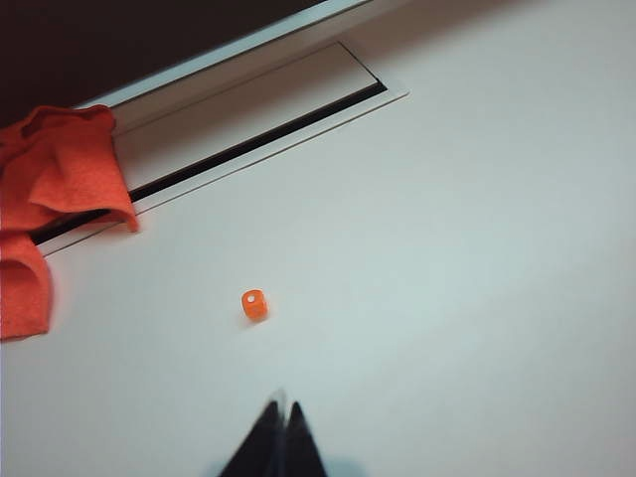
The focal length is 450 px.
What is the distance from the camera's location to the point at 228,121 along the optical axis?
1.232 feet

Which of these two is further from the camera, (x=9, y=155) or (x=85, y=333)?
(x=9, y=155)

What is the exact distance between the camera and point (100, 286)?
0.29 meters

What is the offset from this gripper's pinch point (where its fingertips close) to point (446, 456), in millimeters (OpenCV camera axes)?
(62, 57, 104)

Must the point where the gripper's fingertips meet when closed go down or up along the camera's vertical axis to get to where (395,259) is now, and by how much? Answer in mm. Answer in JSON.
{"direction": "up", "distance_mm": 26}

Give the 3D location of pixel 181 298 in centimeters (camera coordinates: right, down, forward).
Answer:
(-8.9, 3.6, 27.7)

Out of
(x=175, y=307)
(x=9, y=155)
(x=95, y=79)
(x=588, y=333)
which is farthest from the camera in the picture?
(x=95, y=79)

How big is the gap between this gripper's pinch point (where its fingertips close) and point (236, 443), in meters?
0.14

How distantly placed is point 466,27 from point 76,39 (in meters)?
0.32

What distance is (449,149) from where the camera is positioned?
0.31m

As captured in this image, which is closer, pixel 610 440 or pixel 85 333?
pixel 610 440

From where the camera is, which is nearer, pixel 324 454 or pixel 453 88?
pixel 324 454

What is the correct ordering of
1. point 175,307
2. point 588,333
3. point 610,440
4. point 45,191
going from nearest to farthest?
point 610,440 → point 588,333 → point 175,307 → point 45,191

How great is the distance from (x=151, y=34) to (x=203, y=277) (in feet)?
0.76

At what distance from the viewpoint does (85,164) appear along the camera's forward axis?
331mm

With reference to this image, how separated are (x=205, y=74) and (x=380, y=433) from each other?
0.36 metres

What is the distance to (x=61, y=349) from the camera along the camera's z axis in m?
0.27

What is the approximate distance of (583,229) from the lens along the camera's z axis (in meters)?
0.25

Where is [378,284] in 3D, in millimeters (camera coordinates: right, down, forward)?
(30, 26, 258)

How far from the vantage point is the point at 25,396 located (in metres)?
0.26

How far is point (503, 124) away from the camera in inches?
12.39

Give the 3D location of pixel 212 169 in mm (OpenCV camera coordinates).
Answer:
(-87, -54, 344)

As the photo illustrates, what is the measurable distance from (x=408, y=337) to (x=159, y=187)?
0.724 feet

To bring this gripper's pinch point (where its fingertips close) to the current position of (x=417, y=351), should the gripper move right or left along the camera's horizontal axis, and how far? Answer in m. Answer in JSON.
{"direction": "right", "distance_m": 0.056}

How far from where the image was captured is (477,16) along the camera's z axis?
0.40 meters

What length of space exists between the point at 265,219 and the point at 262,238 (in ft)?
0.06
